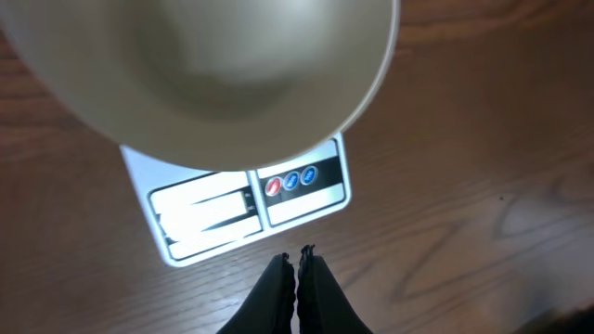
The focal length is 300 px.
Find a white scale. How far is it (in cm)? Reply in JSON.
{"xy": [213, 211], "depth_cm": 21.4}
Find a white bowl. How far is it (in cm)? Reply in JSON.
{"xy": [219, 83], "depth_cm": 18.9}
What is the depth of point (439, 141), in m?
0.298
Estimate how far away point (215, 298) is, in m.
0.238
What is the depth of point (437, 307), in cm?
31.5
